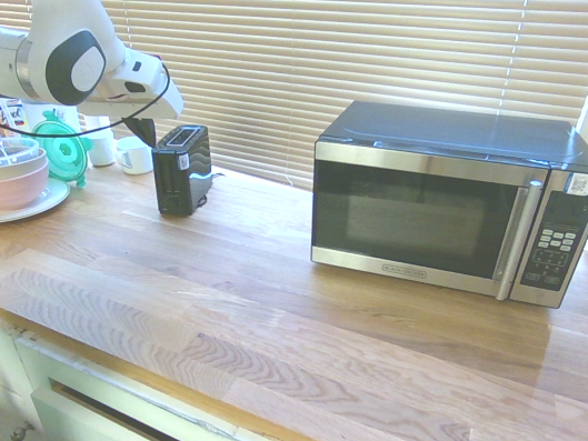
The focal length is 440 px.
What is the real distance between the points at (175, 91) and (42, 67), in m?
0.224
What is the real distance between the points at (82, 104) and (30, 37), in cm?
22.1
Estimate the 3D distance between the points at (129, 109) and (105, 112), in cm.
5.6
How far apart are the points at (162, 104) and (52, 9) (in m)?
0.216
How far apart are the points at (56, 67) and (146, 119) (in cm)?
24.2
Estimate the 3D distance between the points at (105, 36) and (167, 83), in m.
0.120
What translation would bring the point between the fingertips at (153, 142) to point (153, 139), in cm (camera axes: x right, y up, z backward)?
0.7, 0.2, 2.3
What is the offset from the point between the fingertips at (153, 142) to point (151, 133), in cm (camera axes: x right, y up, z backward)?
0.8, 0.9, 4.0
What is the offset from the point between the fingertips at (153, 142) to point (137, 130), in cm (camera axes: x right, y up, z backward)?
-1.8, 1.4, 4.5
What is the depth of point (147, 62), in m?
0.719
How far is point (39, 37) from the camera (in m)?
0.581
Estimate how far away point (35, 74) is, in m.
0.584
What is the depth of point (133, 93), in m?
0.735
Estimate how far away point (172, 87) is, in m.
0.755
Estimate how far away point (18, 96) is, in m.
0.631
